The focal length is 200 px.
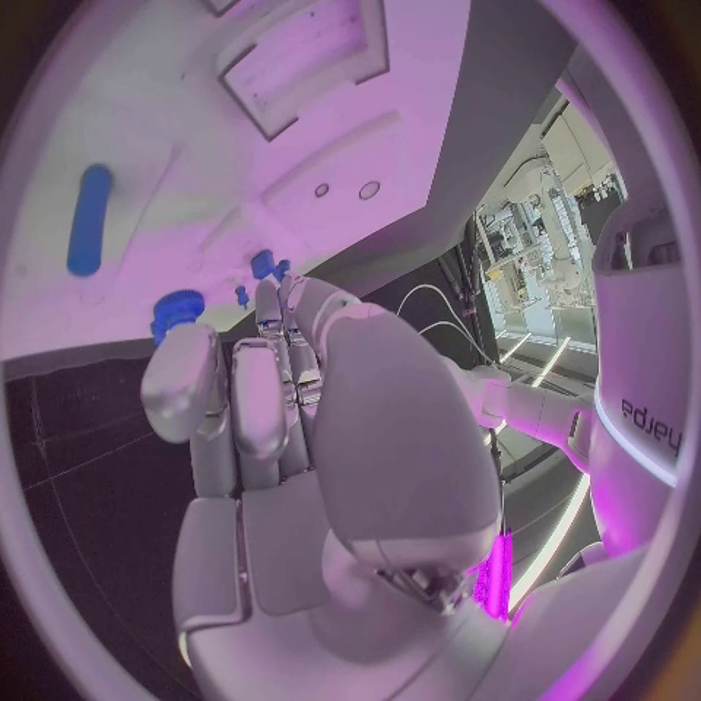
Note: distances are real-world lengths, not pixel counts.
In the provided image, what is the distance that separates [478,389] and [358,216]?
0.37 m

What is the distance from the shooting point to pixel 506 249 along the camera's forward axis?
232.8 cm

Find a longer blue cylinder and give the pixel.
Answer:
[88,219]

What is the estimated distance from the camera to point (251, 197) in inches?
4.74

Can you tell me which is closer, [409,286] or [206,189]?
[206,189]

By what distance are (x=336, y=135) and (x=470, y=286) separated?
0.68m

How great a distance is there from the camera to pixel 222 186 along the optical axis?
0.324 ft

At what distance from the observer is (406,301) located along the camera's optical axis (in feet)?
2.09

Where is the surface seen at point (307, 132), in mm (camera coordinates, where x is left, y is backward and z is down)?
(22, -92, -107)

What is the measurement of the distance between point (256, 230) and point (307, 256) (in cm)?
9.5

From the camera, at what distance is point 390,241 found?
0.32 metres

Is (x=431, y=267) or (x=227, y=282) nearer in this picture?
(x=227, y=282)

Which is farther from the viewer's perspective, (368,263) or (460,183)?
(368,263)

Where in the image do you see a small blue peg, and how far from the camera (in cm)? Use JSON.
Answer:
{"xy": [263, 263], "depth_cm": 18.2}

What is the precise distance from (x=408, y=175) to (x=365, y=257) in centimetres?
18.2

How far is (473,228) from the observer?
0.51 meters

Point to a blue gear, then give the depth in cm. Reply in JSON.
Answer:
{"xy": [178, 311], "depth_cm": 17.0}

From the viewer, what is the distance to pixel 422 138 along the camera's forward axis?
125 mm

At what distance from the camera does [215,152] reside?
0.08 metres

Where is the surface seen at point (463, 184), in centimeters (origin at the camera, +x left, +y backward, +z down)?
(-17.6, -21.9, -19.4)
